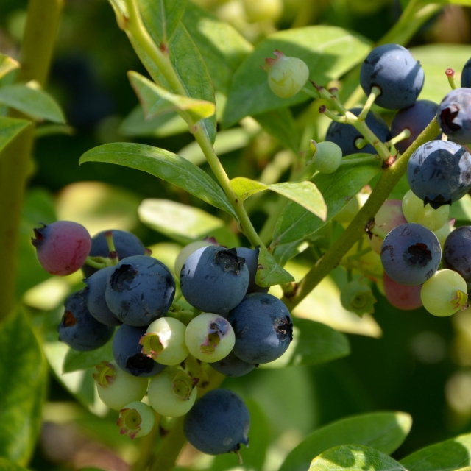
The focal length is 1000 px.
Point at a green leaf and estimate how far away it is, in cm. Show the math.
Position in the image: (163, 169)
Edge pixels: (95, 147), (236, 216)
Size in the image = sqrt((236 - 95)^2 + (216 - 147)^2) = 157 px
Actual size: about 3.3 cm
Depth = focal length * actual size / size in the image = 1000 * 3.3 / 157 = 21.0 cm
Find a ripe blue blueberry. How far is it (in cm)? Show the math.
Position in the image: (260, 328)
Edge pixels: (260, 363), (262, 293)
Size in the image = sqrt((262 - 260)^2 + (363 - 293)^2) = 70 px
Actual size: about 1.4 cm
Depth = focal length * actual size / size in the image = 1000 * 1.4 / 70 = 20.0 cm
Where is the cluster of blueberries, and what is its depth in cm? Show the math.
Position in the image: (165, 329)
Edge pixels: (34, 229), (249, 417)
Size in the image = sqrt((249 - 34)^2 + (417 - 229)^2) = 286 px
Actual size: about 6.0 cm
Depth = focal length * actual size / size in the image = 1000 * 6.0 / 286 = 21.0 cm
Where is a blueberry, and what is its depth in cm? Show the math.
Position in the image: (140, 290)
Edge pixels: (117, 316), (163, 263)
Size in the image = sqrt((163 - 117)^2 + (316 - 263)^2) = 70 px
Actual size: about 1.4 cm
Depth = focal length * actual size / size in the image = 1000 * 1.4 / 70 = 20.0 cm
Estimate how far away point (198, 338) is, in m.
0.20
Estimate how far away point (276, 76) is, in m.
0.22
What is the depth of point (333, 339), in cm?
26.8
